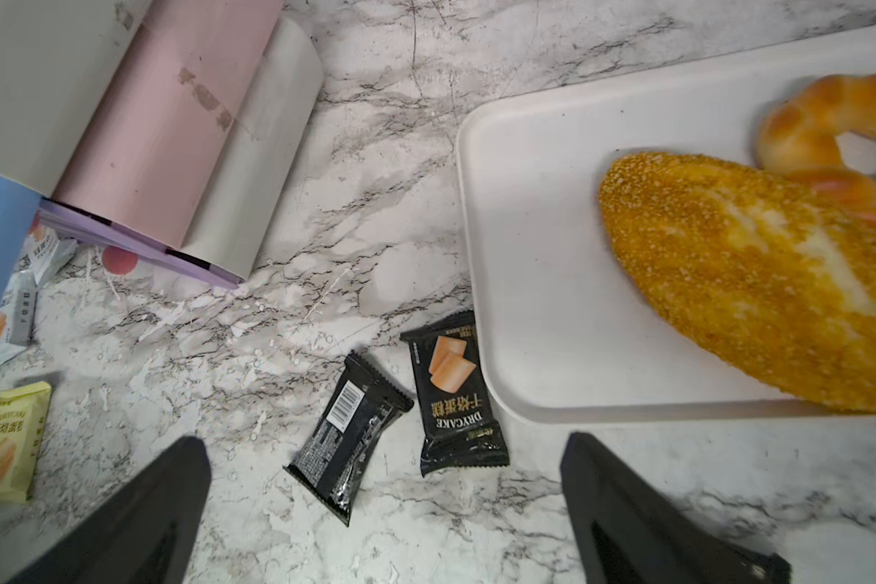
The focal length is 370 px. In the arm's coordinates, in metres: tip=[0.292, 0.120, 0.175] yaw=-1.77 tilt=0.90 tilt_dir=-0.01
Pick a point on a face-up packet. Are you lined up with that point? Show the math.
Face-up packet: at (459, 402)
Spot straight below the gripper: (442, 440)
Error right in the picture ≈ 0.012 m
Error up in the picture ≈ 0.020 m
Picture right, in the arm's axes = (cos(yaw), sin(yaw)) = (cos(-1.77), sin(-1.77)) = (-0.198, -0.980)
Picture up, in the arm's axes = (-sin(yaw), cos(yaw)) = (0.980, -0.198)
Move = error right * picture right + error up * picture up = 0.012 * (-0.198, -0.980) + 0.020 * (0.980, -0.198) = (0.017, -0.016) m
Goal = tip + move = (0.292, 0.120) + (0.017, -0.016) = (0.309, 0.104) m
Length of the move = sqrt(0.017^2 + (-0.016)^2) = 0.023 m
Lined up (within 0.02 m)? 0.023 >= 0.02, so no
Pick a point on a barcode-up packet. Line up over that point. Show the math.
Barcode-up packet: at (349, 439)
Spot straight below the gripper: (442, 440)
Error right in the picture ≈ -0.059 m
Error up in the picture ≈ -0.001 m
Picture right, in the arm's axes = (cos(yaw), sin(yaw)) = (cos(-1.77), sin(-1.77)) = (-0.198, -0.980)
Picture up, in the arm's axes = (-sin(yaw), cos(yaw)) = (0.980, -0.198)
Move = error right * picture right + error up * picture up = -0.059 * (-0.198, -0.980) + (-0.001) * (0.980, -0.198) = (0.011, 0.058) m
Goal = tip + move = (0.292, 0.120) + (0.011, 0.058) = (0.303, 0.178) m
Length of the move = sqrt(0.011^2 + 0.058^2) = 0.059 m
Lined up before the move (within 0.02 m)? 0.059 >= 0.02, so no
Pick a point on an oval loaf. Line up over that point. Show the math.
Oval loaf: at (766, 282)
Spot straight below the gripper: (442, 440)
Error right in the picture ≈ 0.160 m
Error up in the picture ≈ 0.065 m
Picture right, in the arm's axes = (cos(yaw), sin(yaw)) = (cos(-1.77), sin(-1.77)) = (-0.198, -0.980)
Picture up, in the arm's axes = (-sin(yaw), cos(yaw)) = (0.980, -0.198)
Move = error right * picture right + error up * picture up = 0.160 * (-0.198, -0.980) + 0.065 * (0.980, -0.198) = (0.032, -0.170) m
Goal = tip + move = (0.292, 0.120) + (0.032, -0.170) = (0.324, -0.050) m
Length of the move = sqrt(0.032^2 + (-0.170)^2) = 0.173 m
Lined up before the move (within 0.02 m)? 0.173 >= 0.02, so no
